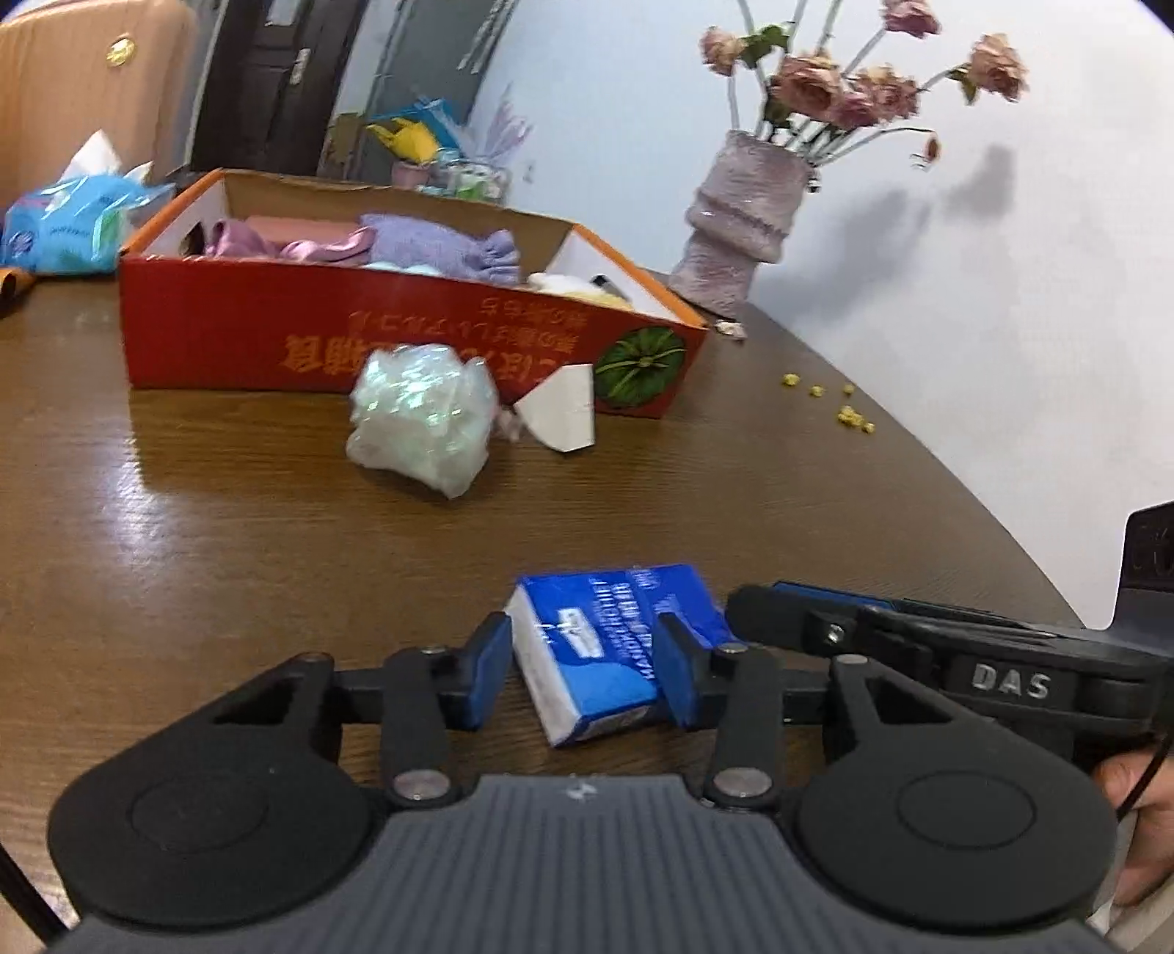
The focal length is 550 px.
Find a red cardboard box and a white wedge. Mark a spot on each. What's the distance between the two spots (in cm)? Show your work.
Red cardboard box: at (416, 310), depth ≈ 24.1 cm
White wedge: at (561, 414), depth ≈ 28.1 cm
Offset in the image plane ≈ 8.2 cm
Depth offset = 28.1 - 24.1 = 4.0 cm
Total distance = √(offset in the image plane² + depth offset²) = √(8.2² + 4.0²) = 9.1 cm
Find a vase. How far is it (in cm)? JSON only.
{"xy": [735, 235], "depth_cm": 60.2}
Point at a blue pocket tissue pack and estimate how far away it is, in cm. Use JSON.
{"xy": [610, 645], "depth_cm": 16.3}
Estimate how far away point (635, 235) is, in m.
1.198
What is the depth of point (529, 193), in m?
1.704
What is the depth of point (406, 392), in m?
0.199
